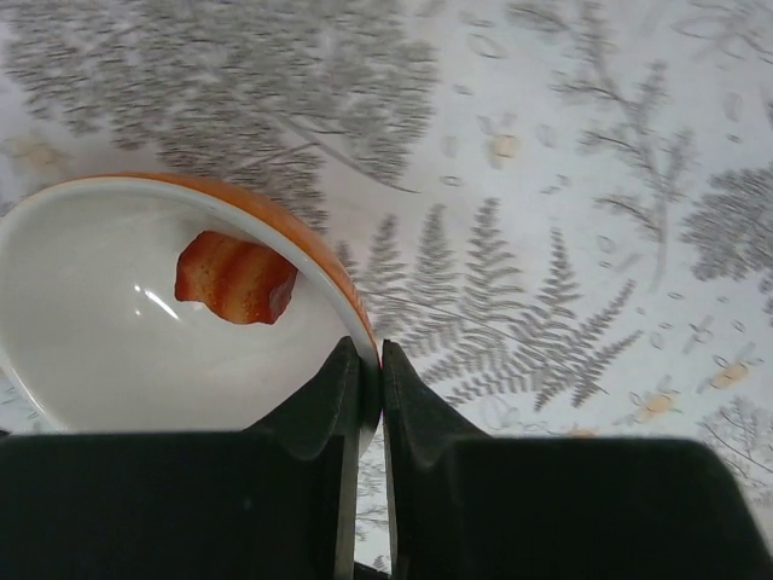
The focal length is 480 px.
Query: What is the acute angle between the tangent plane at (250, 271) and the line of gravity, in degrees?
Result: roughly 49°
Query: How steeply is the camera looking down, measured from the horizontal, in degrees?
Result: roughly 59°
